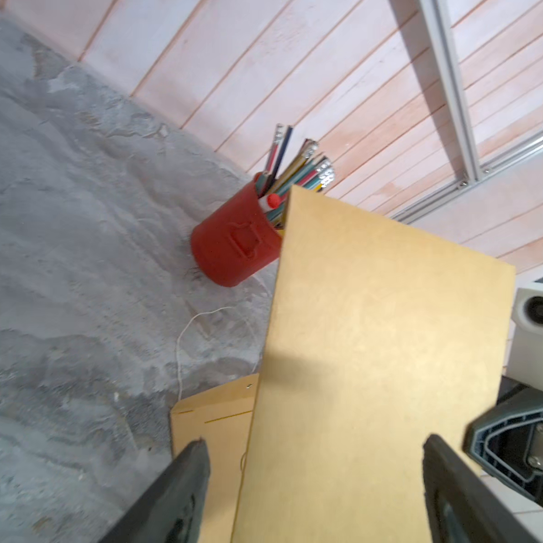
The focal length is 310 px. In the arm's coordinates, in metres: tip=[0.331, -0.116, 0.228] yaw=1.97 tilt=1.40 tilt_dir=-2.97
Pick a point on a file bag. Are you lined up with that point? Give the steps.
File bag: pixel (211, 422)
Going straight down, the gripper lands at: (41, 537)
Error right in the image: about 0.096 m
Error up in the image: about 0.095 m
Image right, in the arm's axes = (cos(yaw), sin(yaw)) = (cos(1.97), sin(1.97)) = (-0.389, 0.921)
Image up, in the arm's axes = (-sin(yaw), cos(yaw)) = (-0.921, -0.389)
Move = error right * image right + error up * image up = 0.096 * (-0.389, 0.921) + 0.095 * (-0.921, -0.389) = (-0.125, 0.051) m
New position = tip + move = (0.331, -0.116) + (-0.125, 0.051) = (0.206, -0.065) m
Distance to move = sqrt((-0.125)^2 + 0.051^2) = 0.135 m
Lined up (within 0.02 m)? 0.135 >= 0.02, so no
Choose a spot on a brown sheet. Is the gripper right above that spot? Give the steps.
Brown sheet: pixel (382, 350)
Going straight down, the gripper lands at: (41, 537)
Error right in the image: about 0.042 m
Error up in the image: about 0.052 m
Image right, in the arm's axes = (cos(yaw), sin(yaw)) = (cos(1.97), sin(1.97)) = (-0.389, 0.921)
Image up, in the arm's axes = (-sin(yaw), cos(yaw)) = (-0.921, -0.389)
Move = error right * image right + error up * image up = 0.042 * (-0.389, 0.921) + 0.052 * (-0.921, -0.389) = (-0.064, 0.018) m
New position = tip + move = (0.331, -0.116) + (-0.064, 0.018) = (0.267, -0.098) m
Distance to move = sqrt((-0.064)^2 + 0.018^2) = 0.066 m
Lined up (within 0.02 m)? 0.066 >= 0.02, so no
